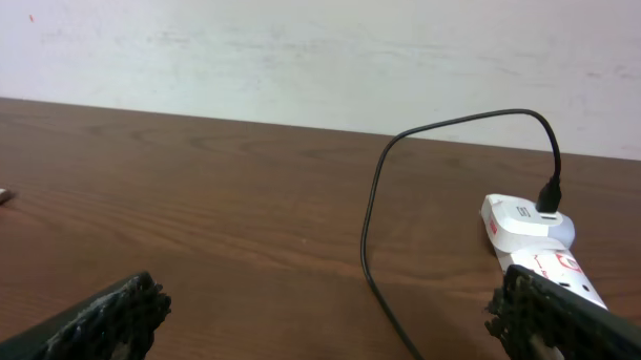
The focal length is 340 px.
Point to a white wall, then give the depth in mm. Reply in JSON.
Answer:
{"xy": [325, 53], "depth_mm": 563}

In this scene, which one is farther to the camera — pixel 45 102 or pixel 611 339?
pixel 45 102

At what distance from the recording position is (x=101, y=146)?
1.819ft

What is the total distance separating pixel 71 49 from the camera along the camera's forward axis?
640 millimetres

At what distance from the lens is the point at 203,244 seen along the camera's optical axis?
35.8 cm

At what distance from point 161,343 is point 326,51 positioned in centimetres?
47.1

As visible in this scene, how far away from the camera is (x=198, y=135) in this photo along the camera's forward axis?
59.3cm

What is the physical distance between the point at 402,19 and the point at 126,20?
0.473 meters

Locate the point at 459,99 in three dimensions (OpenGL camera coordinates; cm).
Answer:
(23.3, 13.5, -56.6)

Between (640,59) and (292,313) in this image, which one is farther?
(640,59)

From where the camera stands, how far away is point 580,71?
0.514m

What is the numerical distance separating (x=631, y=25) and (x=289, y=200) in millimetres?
537

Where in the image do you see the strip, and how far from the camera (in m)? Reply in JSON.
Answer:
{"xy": [559, 267], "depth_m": 0.288}

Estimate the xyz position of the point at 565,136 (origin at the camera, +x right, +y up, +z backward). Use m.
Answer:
(0.414, 0.073, -0.568)

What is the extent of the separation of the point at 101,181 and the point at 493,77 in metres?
0.604

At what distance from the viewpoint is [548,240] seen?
30.9 cm

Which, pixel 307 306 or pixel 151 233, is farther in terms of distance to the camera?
pixel 151 233

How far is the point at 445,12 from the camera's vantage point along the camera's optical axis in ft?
1.655

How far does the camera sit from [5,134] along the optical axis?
59.4 cm
